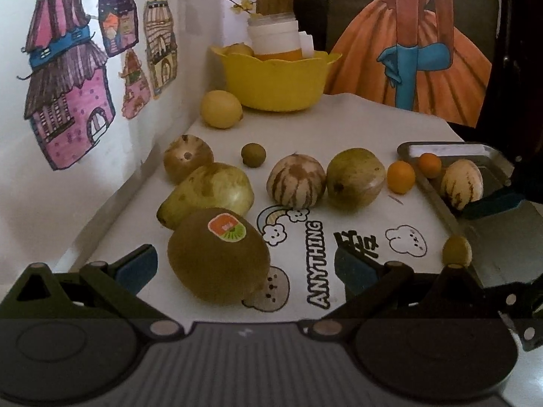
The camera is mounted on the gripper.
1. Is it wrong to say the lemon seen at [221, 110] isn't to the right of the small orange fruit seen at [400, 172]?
no
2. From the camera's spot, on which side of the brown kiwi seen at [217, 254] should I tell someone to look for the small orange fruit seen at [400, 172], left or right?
right
